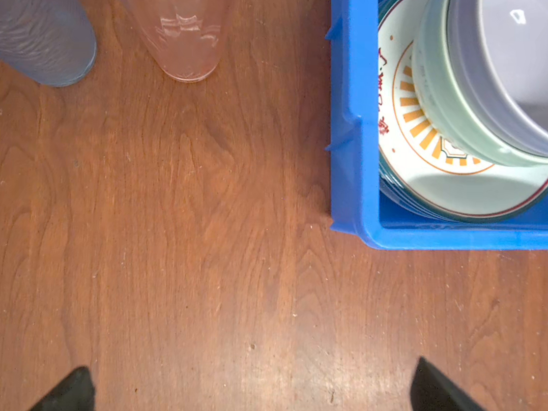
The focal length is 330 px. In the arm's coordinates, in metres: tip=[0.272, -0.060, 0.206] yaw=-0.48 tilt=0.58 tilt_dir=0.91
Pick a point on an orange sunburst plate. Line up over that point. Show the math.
Orange sunburst plate: at (418, 129)
Spot straight below the gripper: (225, 277)
Gap right in the image ≈ 0.161 m
Gap up in the image ≈ 0.117 m
Image right, in the arm's axes = (cos(yaw), sin(yaw)) = (cos(-0.48), sin(-0.48)) = (0.887, -0.462)
Image up, in the arm's axes = (-sin(yaw), cos(yaw)) = (0.462, 0.887)
Move = gap right × image right + gap up × image up = 0.161 × (0.887, -0.462) + 0.117 × (0.462, 0.887) = (0.197, 0.029) m
Goal = tip + move = (0.272, -0.060) + (0.197, 0.029) = (0.469, -0.031) m
Length of the move = √(0.197² + 0.029²) = 0.199 m
Lined up to begin with (within 0.02 m)? 0.199 ≥ 0.02, so no
